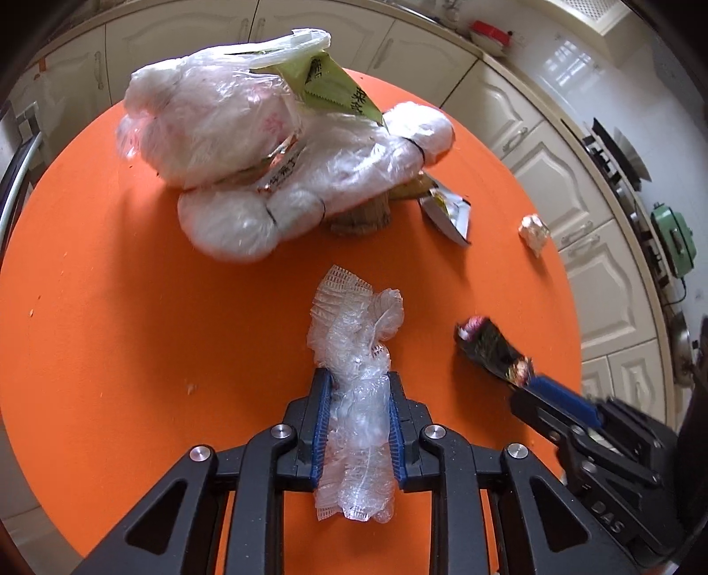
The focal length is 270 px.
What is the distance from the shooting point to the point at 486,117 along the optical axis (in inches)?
30.90

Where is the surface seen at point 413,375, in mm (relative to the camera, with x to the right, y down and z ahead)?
(36, 40, 160)

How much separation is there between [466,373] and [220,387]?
15.3 centimetres

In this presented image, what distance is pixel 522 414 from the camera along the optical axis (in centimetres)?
14.0

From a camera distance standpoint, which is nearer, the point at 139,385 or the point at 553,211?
the point at 139,385

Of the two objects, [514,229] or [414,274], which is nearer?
[414,274]

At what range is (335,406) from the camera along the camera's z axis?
109 millimetres

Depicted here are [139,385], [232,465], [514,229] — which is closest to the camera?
[232,465]

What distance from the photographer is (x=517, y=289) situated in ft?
0.736

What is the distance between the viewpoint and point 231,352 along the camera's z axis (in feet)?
0.431

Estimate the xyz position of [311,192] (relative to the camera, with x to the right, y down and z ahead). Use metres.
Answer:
(-0.018, -0.051, 0.110)

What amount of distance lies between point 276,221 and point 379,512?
0.421 feet

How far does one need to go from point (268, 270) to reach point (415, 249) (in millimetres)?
104

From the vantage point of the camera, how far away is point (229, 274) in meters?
0.144

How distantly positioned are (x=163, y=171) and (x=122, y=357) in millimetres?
100

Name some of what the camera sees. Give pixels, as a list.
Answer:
- crumpled clear plastic wrap (354, 327)
- round orange table (111, 332)

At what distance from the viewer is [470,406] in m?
0.166

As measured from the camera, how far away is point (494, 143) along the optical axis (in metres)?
0.816
